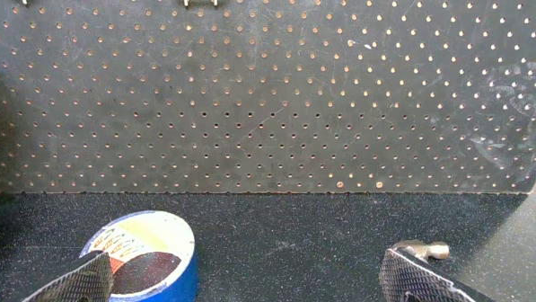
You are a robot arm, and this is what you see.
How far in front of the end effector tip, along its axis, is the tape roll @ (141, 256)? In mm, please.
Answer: 128 mm
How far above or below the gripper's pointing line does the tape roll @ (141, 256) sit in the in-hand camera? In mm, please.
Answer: Down: 134 mm
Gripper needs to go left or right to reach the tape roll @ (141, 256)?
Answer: Left
